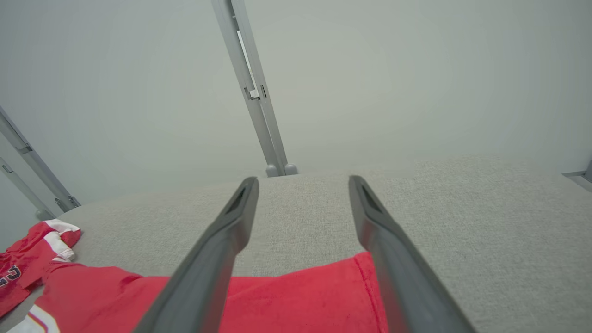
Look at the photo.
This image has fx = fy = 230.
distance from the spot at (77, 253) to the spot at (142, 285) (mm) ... 230
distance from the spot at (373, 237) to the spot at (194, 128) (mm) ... 794
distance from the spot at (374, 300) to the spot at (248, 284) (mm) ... 134
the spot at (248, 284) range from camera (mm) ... 250
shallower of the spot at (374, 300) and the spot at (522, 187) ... spot at (374, 300)
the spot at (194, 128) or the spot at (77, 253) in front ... spot at (77, 253)
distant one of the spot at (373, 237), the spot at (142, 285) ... spot at (142, 285)
